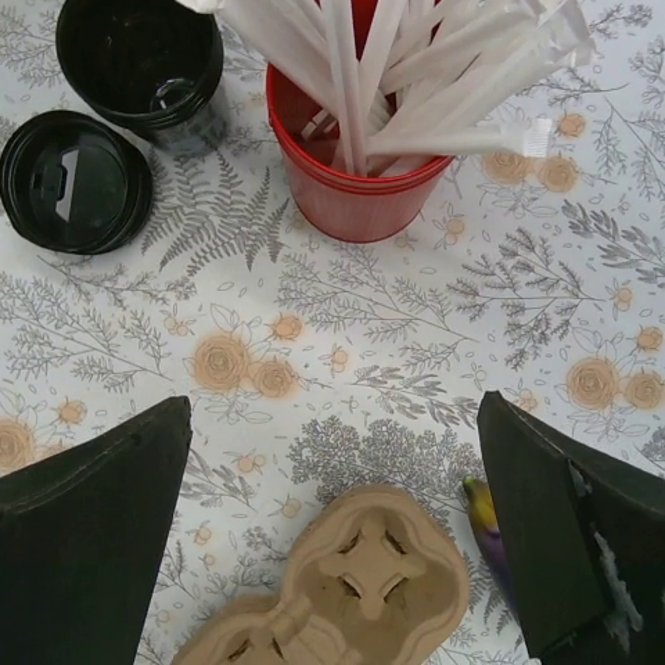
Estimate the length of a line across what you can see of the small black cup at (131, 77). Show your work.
Real size ≈ 8.5 cm
Edge pixels: (65, 77), (220, 77)
Size in the image = 220 − 65 = 155 px
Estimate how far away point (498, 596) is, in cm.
40.9
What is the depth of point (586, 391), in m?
0.41
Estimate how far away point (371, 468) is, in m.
0.41
